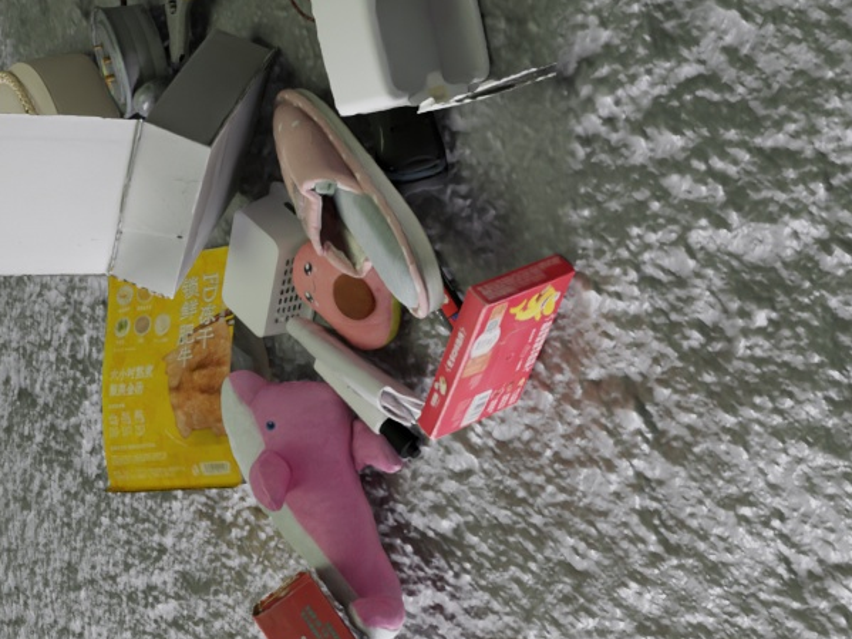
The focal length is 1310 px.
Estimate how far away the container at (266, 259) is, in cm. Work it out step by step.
Edge pixels: (272, 183), (281, 334)
Real size ≈ 13.2 cm
Size in pixels = √((281 − 272)² + (334 − 183)²) = 151 px
Distance from the camera = focal length × real size / size in pixels = 1310 × 13.2 / 151 = 114.5 cm
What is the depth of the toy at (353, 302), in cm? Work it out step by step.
Edge pixels: (296, 252), (394, 337)
Real size ≈ 10.5 cm
Size in pixels = √((394 − 296)² + (337 − 252)²) = 130 px
Distance from the camera = focal length × real size / size in pixels = 1310 × 10.5 / 130 = 105.8 cm
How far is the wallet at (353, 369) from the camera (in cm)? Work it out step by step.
Edge pixels: (286, 331), (415, 423)
Real size ≈ 12.8 cm
Size in pixels = √((415 − 286)² + (423 − 331)²) = 158 px
Distance from the camera = focal length × real size / size in pixels = 1310 × 12.8 / 158 = 106.1 cm
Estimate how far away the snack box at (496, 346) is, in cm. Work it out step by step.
Edge pixels: (563, 258), (428, 437)
Real size ≈ 15.6 cm
Size in pixels = √((563 − 428)² + (437 − 258)²) = 224 px
Distance from the camera = focal length × real size / size in pixels = 1310 × 15.6 / 224 = 91.2 cm
